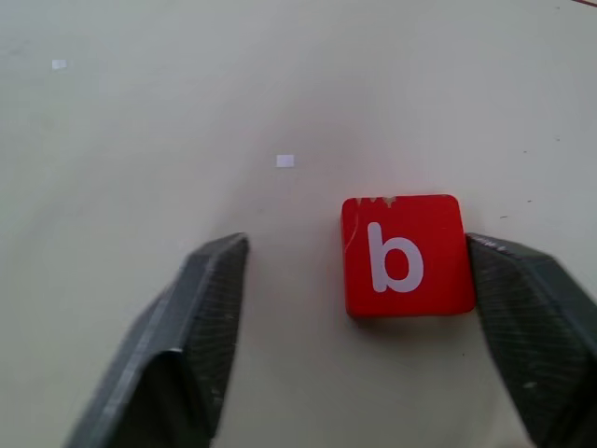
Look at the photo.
Query: Tell me if the spot at column 429, row 355 is nearer to the camera than 20 centimeters. Answer yes or no.
Result: Yes
Query: between the spot at column 330, row 255 and the spot at column 512, row 274 which is further from camera
Result: spot at column 330, row 255
Query: Please tell me the depth of the spot at column 389, row 189 as seen from the camera. I need it in cm.
Result: 11.1
